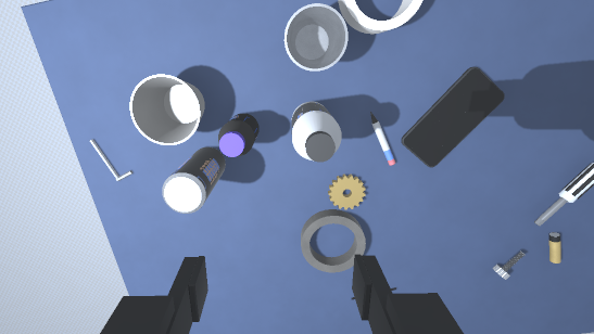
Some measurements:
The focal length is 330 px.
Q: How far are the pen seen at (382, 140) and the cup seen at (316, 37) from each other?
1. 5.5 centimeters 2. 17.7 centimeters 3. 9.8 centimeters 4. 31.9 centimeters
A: 2
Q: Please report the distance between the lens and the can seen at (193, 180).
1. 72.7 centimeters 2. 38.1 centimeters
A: 2
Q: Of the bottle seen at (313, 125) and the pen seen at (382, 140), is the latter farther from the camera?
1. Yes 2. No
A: 1
